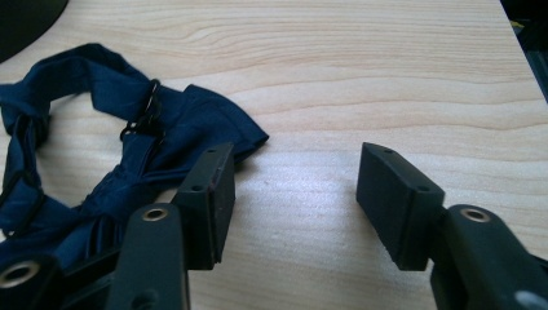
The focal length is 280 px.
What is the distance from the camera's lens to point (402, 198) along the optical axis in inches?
2.81

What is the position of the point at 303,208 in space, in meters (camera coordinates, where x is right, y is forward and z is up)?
(0.012, 0.112, -0.021)

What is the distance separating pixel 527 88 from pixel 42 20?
268mm

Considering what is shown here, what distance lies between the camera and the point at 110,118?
135 millimetres

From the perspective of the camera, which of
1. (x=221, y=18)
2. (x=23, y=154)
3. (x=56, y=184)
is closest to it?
(x=23, y=154)

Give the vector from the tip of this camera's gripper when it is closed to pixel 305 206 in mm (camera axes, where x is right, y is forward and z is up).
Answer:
(4, 0, -14)

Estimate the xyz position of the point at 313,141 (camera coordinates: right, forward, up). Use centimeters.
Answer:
(1.8, 12.7, 0.6)

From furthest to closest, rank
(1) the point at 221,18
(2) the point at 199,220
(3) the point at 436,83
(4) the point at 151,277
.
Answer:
(1) the point at 221,18 > (3) the point at 436,83 > (2) the point at 199,220 > (4) the point at 151,277

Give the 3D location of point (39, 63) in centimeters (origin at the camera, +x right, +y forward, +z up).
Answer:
(-10.4, 12.3, 4.0)

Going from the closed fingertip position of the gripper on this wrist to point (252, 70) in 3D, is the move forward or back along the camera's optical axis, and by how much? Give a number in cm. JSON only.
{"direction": "forward", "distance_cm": 3.5}

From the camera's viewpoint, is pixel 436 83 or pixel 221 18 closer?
pixel 436 83

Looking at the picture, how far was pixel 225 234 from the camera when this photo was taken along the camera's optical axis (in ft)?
0.273

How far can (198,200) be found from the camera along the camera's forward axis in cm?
6.8

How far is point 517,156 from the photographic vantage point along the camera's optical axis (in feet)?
0.393

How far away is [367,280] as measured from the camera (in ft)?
0.324

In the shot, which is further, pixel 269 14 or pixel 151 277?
pixel 269 14

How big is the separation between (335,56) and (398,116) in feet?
0.156

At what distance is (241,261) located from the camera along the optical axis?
0.339 feet

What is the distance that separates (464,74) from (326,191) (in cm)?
9.9

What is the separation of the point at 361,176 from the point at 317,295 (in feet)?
0.144

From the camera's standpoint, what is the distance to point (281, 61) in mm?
150

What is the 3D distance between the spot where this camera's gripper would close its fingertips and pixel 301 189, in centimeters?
0.9

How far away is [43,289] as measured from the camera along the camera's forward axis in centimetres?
4.8

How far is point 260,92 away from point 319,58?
0.038 metres

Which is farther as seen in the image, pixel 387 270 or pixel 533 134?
pixel 533 134

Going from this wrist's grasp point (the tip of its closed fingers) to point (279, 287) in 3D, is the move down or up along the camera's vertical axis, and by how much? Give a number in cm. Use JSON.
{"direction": "down", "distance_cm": 4.0}
